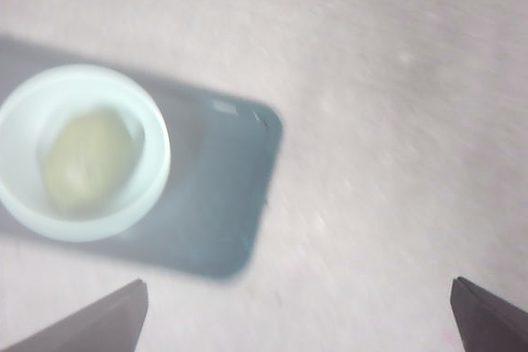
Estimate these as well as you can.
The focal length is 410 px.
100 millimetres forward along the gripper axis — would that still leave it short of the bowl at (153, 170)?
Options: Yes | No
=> Yes
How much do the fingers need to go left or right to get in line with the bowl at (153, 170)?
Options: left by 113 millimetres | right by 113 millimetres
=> left by 113 millimetres
